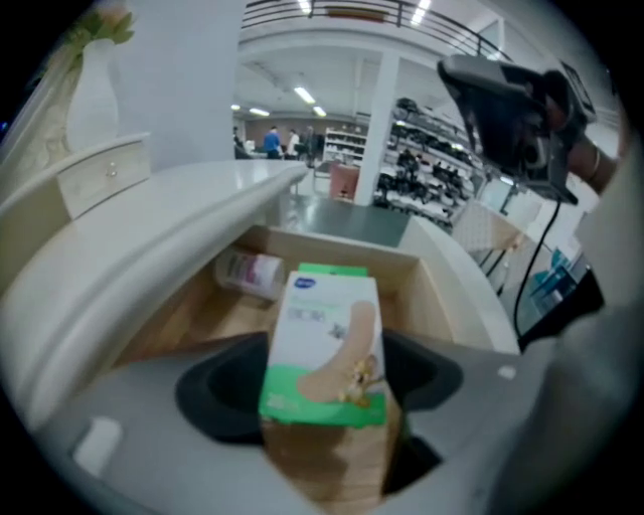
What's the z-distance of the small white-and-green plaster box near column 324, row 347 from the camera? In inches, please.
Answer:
~3.1 in
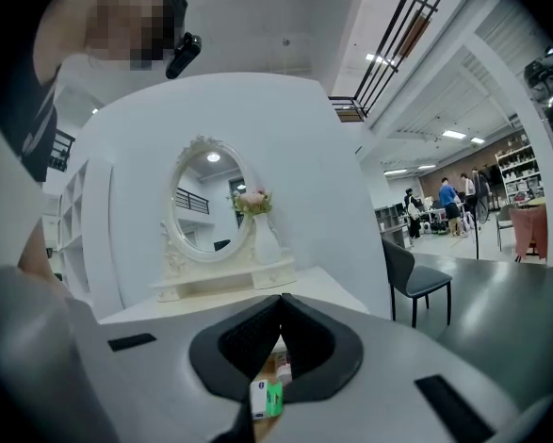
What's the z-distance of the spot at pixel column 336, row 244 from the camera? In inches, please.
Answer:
~26.7 in
